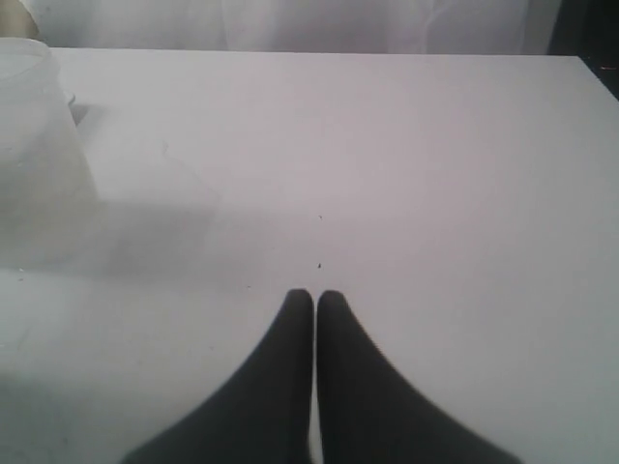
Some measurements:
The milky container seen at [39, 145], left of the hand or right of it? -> left
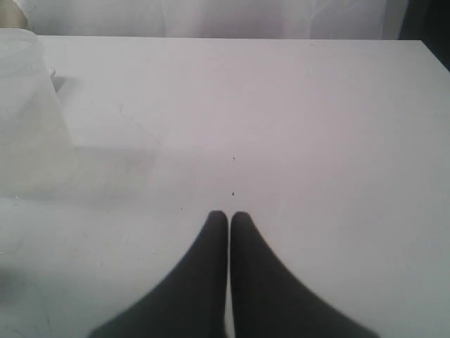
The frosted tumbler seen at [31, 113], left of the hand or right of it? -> left
